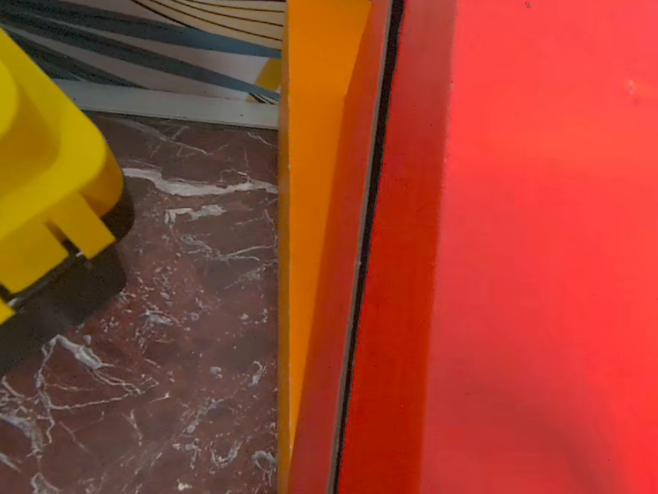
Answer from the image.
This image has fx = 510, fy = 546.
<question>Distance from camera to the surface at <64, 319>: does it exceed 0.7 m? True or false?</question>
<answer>false</answer>
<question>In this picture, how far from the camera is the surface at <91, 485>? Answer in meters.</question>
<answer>0.323 m</answer>
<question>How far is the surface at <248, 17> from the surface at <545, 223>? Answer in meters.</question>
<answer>0.314 m</answer>
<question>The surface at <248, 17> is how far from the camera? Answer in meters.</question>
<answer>0.379 m</answer>
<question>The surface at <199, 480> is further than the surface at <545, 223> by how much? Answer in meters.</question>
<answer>0.217 m</answer>
